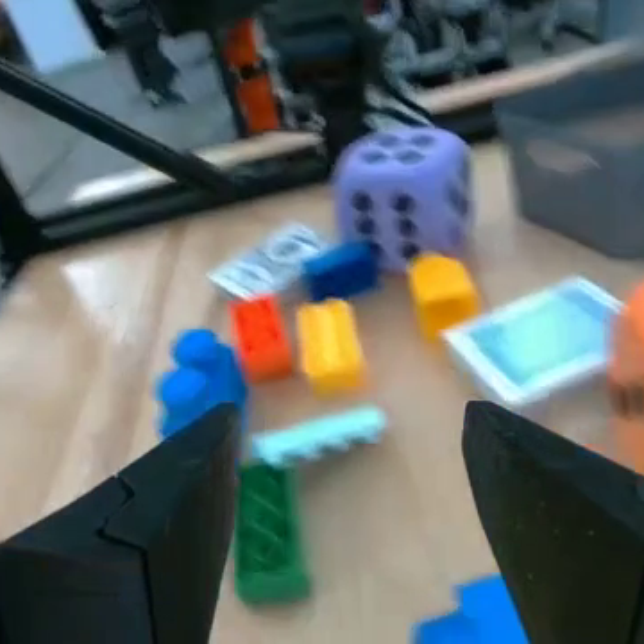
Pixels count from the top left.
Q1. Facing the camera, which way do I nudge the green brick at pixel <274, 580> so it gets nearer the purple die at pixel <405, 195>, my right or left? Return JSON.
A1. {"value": "left"}

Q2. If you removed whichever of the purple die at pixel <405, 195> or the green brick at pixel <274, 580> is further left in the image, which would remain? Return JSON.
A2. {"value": "the purple die"}

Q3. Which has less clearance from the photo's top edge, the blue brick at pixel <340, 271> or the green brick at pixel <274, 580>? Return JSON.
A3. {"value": "the blue brick"}

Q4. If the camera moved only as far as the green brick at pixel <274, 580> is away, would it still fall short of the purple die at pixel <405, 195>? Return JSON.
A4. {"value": "yes"}

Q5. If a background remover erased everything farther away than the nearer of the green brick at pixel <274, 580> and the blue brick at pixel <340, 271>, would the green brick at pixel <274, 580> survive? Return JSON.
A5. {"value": "yes"}

